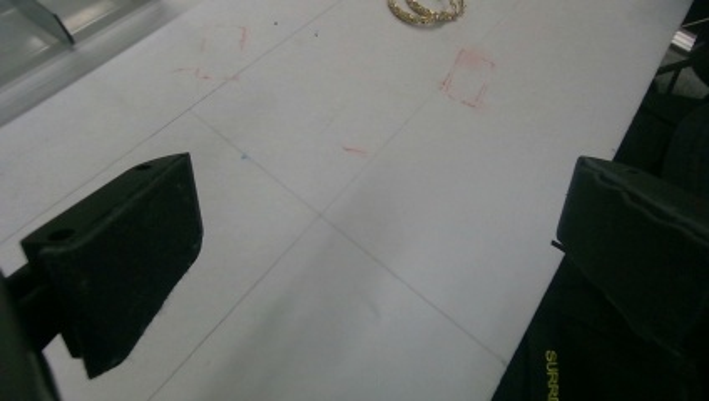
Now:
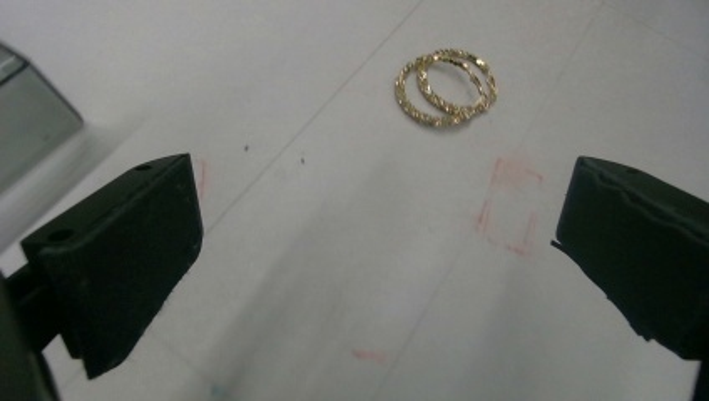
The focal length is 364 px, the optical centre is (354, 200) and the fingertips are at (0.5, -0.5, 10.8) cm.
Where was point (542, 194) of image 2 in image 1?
[493, 74]
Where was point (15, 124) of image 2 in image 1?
out of view
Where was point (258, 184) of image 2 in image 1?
[282, 45]
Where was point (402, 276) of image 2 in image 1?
[382, 109]
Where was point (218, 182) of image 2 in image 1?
[254, 41]
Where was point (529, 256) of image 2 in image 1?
[479, 109]
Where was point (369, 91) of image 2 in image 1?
out of view
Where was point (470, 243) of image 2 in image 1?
[435, 96]
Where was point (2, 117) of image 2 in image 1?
out of view
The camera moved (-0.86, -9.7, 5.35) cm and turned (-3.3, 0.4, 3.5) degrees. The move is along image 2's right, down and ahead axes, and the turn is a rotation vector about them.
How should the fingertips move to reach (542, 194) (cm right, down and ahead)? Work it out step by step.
Same point in image 1: (493, 74)
Lens distortion: small
Without the rotation = (493, 74) rotated by (3.3, -0.4, -3.5) degrees = (484, 42)
Disparity in y = 42 - 194 = -152 px
Pixels from centre = 42 - 200 = -158 px
Depth = (focal length × move down - pixels from centre × move ahead) / disparity = (364 × (-9.7) - (-158) × 5.35) / (-152) = (-3530.8 - (-845.3)) / (-152) = -2685.5 / (-152) = 17.7 cm
Right of the camera = (x - centre x) × depth / focal length = (542 - 354) × 17.7 / 364 = 9.1 cm
Down from the camera = (y - centre y) × depth / focal length = (194 - 200) × 17.7 / 364 = -0.3 cm
From the fingertips = (right, down, depth) - fingertips = (9.1, -0.3, 17.7) - (0.5, -0.5, 10.8) = (8.6, 0.2, 6.9) cm
Would the fingertips close on that exact spot? no
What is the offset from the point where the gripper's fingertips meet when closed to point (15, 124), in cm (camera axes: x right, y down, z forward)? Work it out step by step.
Same point in image 1: out of view, so can't triangulate
Estimated depth ≈ 13.7 cm
Right of the camera = (x - centre x) × depth / focal length = (15 - 354) × 13.7 / 364 = -12.8 cm
Down from the camera = (y - centre y) × depth / focal length = (124 - 200) × 13.7 / 364 = -2.9 cm
From the fingertips = (right, down, depth) - fingertips = (-12.8, -2.9, 13.7) - (0.5, -0.5, 10.8) = (-13.3, -2.4, 2.9) cm
Would the fingertips close on that exact spot? no
